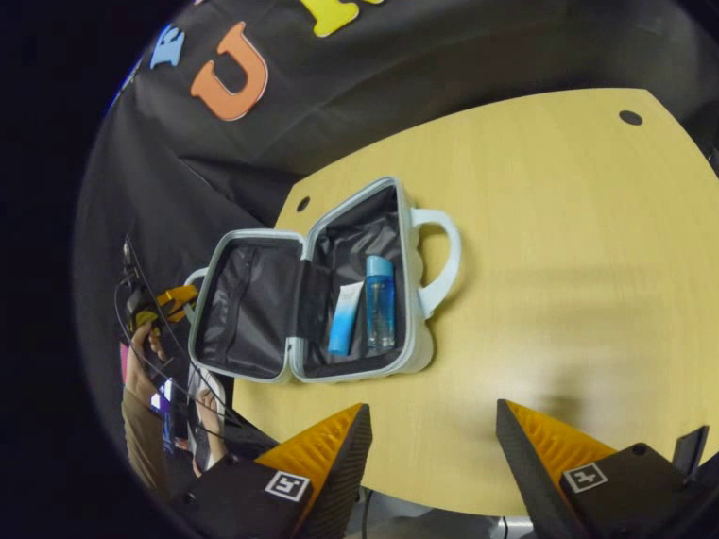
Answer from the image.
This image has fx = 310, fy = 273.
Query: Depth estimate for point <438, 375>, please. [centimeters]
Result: 36.1 cm
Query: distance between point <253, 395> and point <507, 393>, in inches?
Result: 24.2 in
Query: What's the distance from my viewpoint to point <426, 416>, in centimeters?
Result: 34.5 cm
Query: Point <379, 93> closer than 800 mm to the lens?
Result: yes
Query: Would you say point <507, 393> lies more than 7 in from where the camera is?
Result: yes
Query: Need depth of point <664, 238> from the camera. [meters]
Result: 0.222 m
